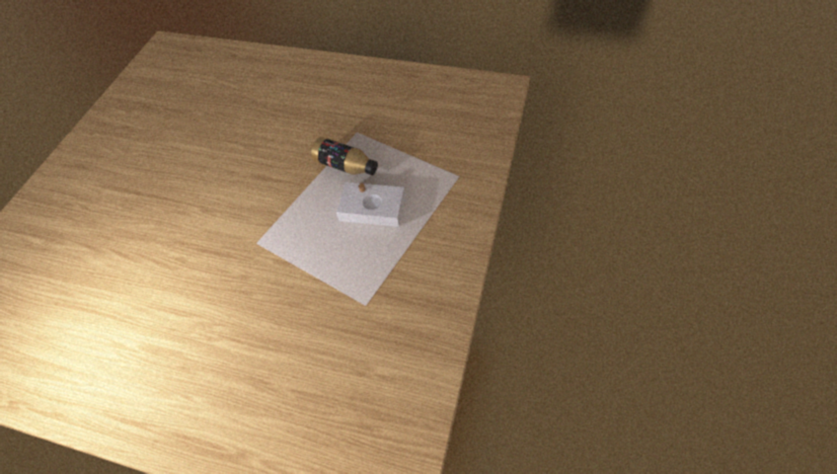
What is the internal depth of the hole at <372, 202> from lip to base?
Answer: 8 mm
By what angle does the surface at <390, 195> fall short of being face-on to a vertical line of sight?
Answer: 0 deg
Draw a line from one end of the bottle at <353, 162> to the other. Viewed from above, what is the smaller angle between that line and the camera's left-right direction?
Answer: 26 deg
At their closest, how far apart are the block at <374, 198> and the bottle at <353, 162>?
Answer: 27 mm
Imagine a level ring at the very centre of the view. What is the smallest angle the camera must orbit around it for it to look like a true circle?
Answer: 33 deg
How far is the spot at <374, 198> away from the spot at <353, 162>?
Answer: 87 mm
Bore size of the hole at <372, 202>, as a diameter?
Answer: 37 mm
